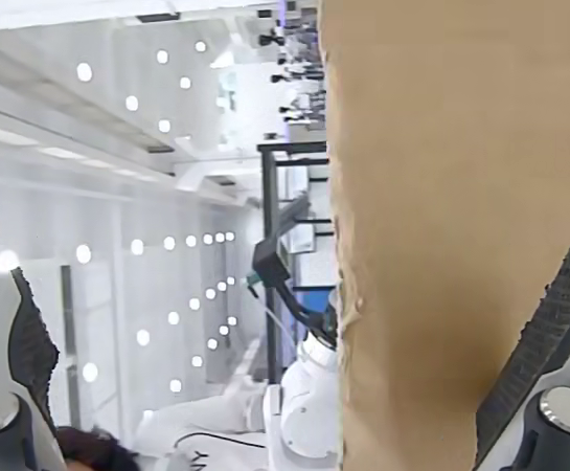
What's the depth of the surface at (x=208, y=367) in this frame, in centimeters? 678.6 centimeters
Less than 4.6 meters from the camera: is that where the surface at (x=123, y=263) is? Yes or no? no
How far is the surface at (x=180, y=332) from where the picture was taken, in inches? 260.6 inches
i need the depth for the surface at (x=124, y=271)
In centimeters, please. 619.7 centimeters
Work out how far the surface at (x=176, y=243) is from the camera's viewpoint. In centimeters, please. 670.8 centimeters
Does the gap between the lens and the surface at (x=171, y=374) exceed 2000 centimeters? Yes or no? no
